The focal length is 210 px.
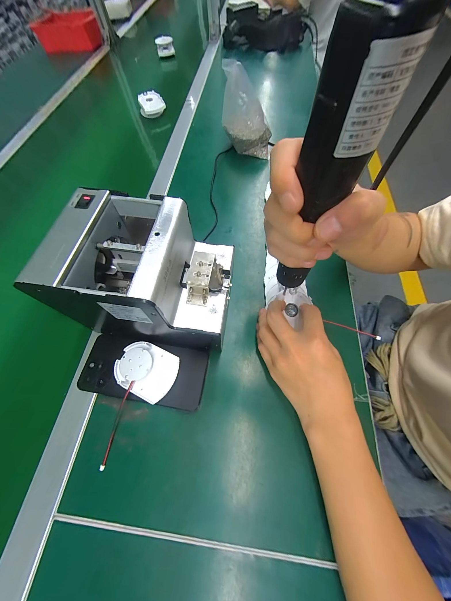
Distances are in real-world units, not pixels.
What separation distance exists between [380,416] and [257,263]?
0.308 metres

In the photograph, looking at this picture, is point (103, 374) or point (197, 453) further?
point (103, 374)

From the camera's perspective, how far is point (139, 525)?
216 mm

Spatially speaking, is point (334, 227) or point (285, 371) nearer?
point (334, 227)

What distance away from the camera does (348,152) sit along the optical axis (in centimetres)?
11.4

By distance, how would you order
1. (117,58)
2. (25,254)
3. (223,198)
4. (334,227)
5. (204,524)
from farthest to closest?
(25,254), (117,58), (223,198), (204,524), (334,227)

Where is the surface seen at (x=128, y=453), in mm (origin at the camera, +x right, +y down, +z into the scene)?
(-113, 178, 244)

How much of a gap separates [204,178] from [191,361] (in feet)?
1.293

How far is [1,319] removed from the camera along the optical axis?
1590 millimetres

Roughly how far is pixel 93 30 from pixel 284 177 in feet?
4.254

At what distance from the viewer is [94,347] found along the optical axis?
0.290 metres

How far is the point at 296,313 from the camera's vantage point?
0.281m

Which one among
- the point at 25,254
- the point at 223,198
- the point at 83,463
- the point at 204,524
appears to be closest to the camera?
the point at 204,524

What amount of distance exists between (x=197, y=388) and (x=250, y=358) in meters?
0.080

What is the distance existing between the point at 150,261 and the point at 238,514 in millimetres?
270

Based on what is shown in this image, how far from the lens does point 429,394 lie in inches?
10.51

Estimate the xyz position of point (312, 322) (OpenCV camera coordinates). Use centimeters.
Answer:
(9.6, 2.5, 23.3)

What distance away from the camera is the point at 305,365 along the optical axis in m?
0.221

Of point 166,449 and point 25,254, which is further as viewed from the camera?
point 25,254

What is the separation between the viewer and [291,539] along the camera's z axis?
210mm

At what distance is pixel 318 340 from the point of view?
21.9 cm

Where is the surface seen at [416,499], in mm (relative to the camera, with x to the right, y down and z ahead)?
(273, 285, 301)

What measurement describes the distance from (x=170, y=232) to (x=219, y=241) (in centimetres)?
18.0
